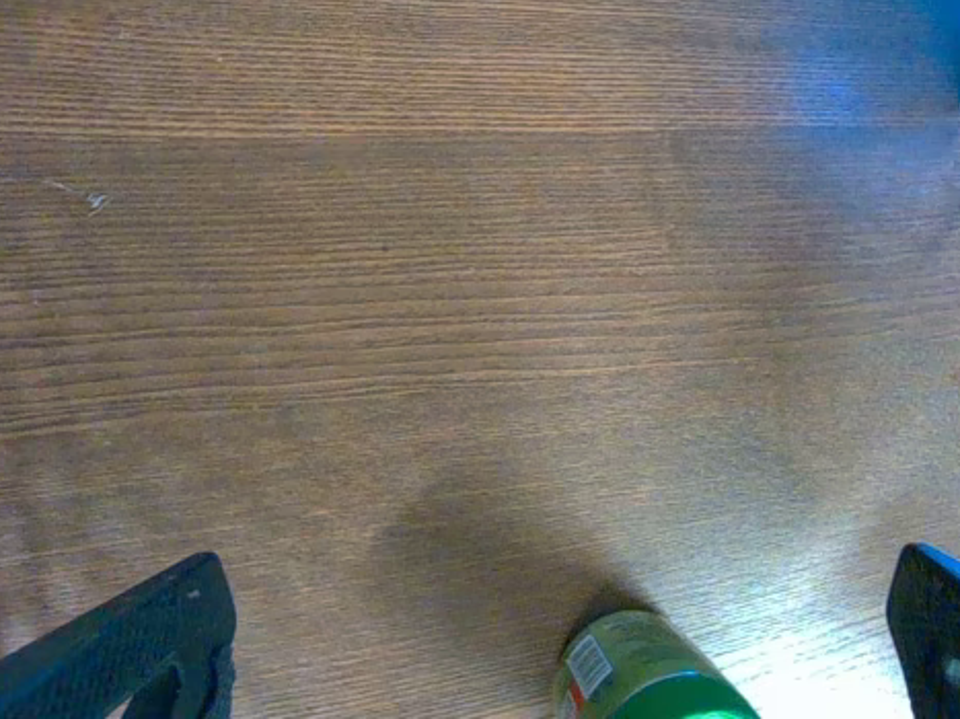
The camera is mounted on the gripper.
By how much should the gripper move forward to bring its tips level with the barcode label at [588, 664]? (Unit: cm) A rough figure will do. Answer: 11 cm
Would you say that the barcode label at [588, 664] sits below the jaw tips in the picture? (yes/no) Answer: yes
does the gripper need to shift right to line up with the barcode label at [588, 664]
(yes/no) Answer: yes
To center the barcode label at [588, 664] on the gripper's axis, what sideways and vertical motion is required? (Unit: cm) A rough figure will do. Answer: right by 1 cm; down by 16 cm
